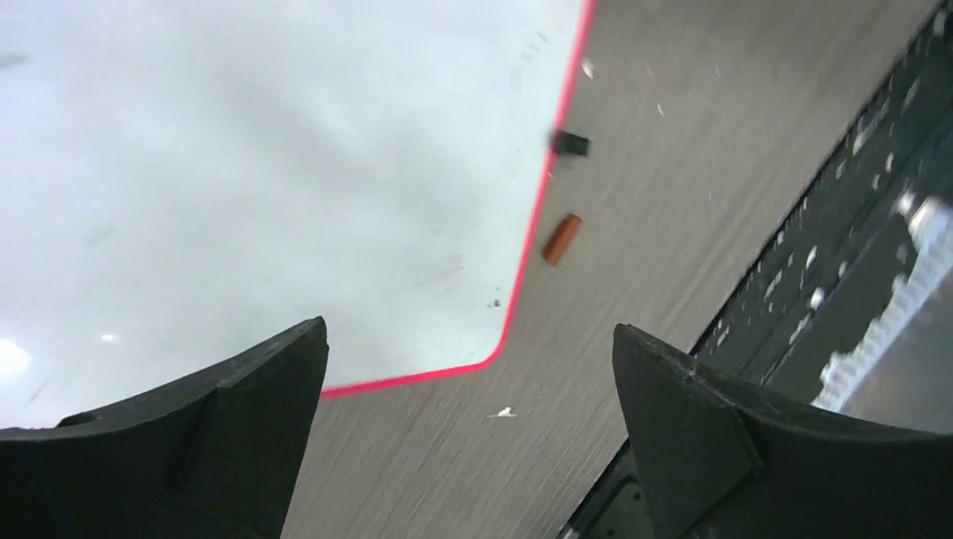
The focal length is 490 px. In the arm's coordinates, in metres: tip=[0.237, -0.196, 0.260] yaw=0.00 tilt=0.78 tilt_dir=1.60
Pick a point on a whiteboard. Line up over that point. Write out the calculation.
Whiteboard: at (272, 156)
Going straight down, the gripper lands at: (482, 273)
Gap right in the image ≈ -0.092 m
Gap up in the image ≈ 0.064 m
Image right, in the arm's axes = (cos(yaw), sin(yaw)) = (cos(0.00), sin(0.00)) = (1.000, 0.000)
Image up, in the arm's axes = (-sin(yaw), cos(yaw)) = (0.000, 1.000)
Move = gap right · image right + gap up · image up = -0.092 · (1.000, 0.000) + 0.064 · (0.000, 1.000) = (-0.092, 0.064) m
Goal = tip + move = (0.237, -0.196) + (-0.092, 0.064) = (0.145, -0.132) m
Length of the move = √((-0.092)² + 0.064²) = 0.112 m
Lined up to begin with (within 0.02 m)? 0.112 ≥ 0.02, so no
